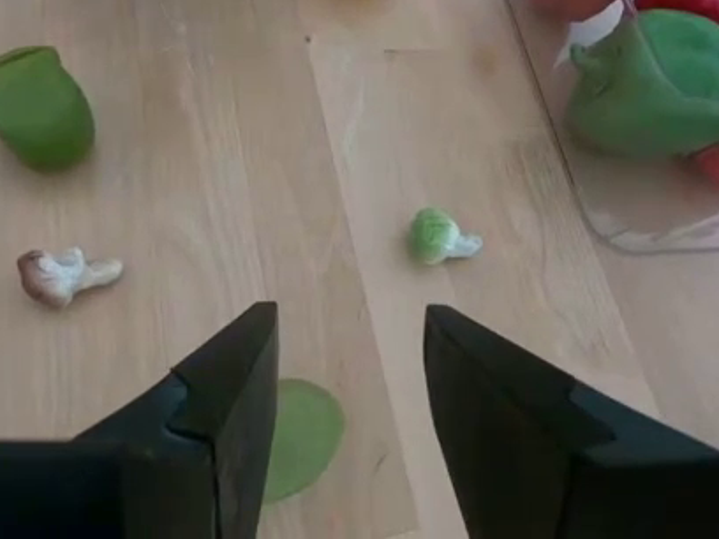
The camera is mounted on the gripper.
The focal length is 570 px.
In this image, should the gripper shift left or right to narrow the gap between itself and the small mushroom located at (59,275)?
A. left B. right
=> A. left
Down or up — which way should the gripper shift in the frame to retreat from the green pepper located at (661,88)?
A. down B. up
=> A. down
which direction does the small mushroom need to be dragged to reach the green pepper, right or left?
A. right B. left
=> A. right
On the screen, to get to the small mushroom, which vertical direction does the green pepper need to take?
A. up B. down
=> B. down
